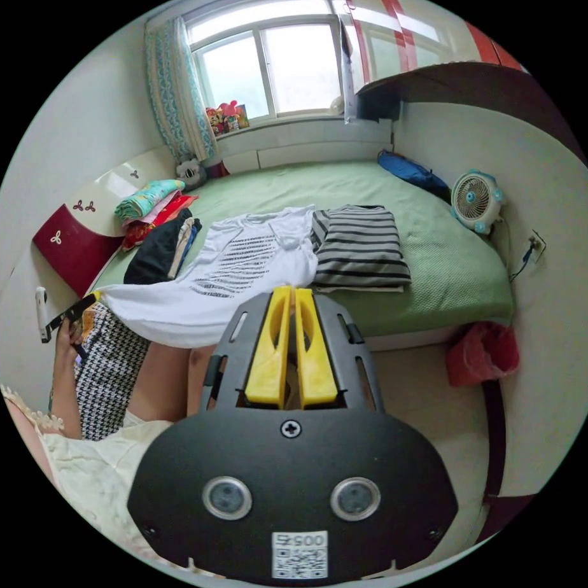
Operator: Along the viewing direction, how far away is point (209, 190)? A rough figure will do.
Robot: 1.27 m.
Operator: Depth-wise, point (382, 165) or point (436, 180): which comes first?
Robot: Point (436, 180).
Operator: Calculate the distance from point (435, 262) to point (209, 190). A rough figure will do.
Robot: 1.62 m.
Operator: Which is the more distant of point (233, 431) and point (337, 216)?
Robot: Point (337, 216).
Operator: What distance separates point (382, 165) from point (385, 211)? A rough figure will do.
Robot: 1.03 m.
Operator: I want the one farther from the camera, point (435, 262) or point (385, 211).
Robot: Point (385, 211).
